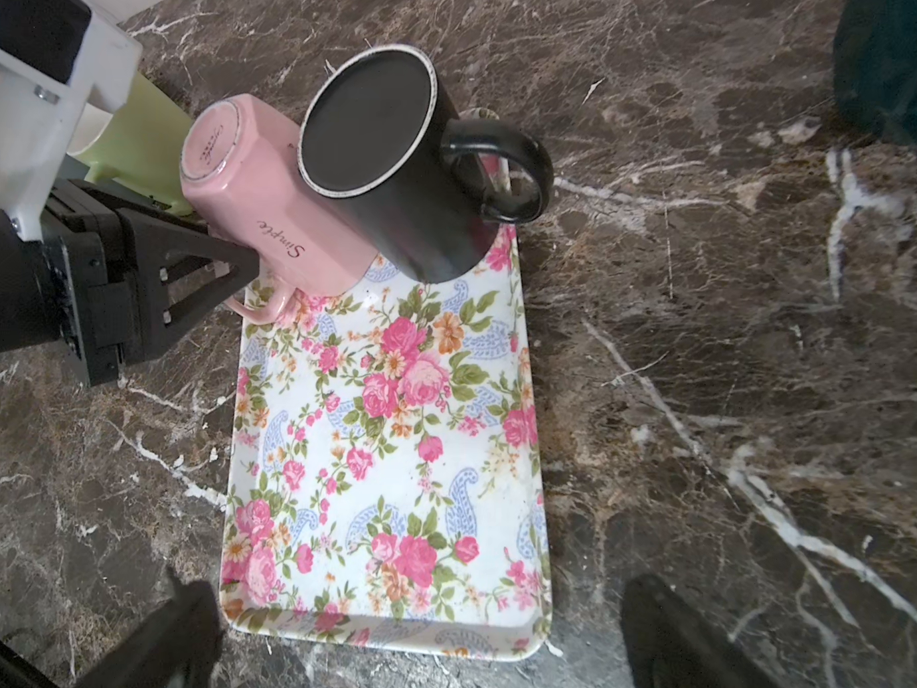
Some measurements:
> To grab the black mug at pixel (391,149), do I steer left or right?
Left
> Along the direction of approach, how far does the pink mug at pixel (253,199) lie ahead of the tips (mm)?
Around 186 mm
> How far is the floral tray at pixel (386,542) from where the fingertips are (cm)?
Around 17.4 cm
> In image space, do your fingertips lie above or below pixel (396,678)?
Above
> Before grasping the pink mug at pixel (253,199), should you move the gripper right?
No
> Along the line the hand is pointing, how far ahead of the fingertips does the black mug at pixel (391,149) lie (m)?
Around 0.156 m
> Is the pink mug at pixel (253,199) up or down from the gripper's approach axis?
Up
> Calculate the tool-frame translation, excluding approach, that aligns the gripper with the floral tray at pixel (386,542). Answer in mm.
Left: 19 mm and down: 123 mm
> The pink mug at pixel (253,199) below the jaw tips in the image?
No
